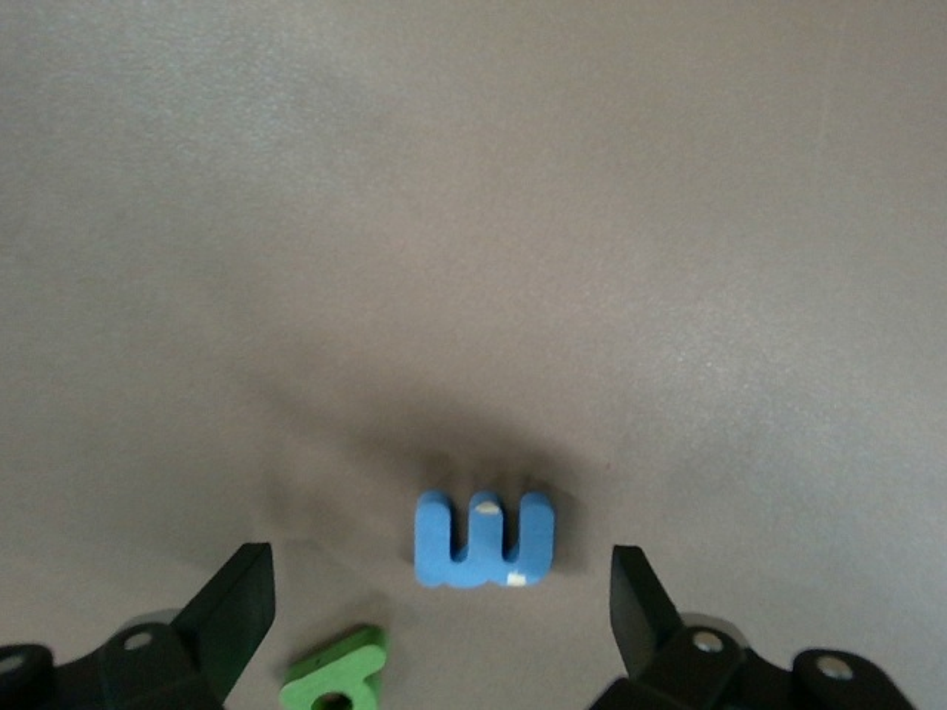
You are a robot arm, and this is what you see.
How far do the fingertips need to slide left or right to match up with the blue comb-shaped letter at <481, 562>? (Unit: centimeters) Roughly 1.1cm right for the blue comb-shaped letter at <481, 562>.
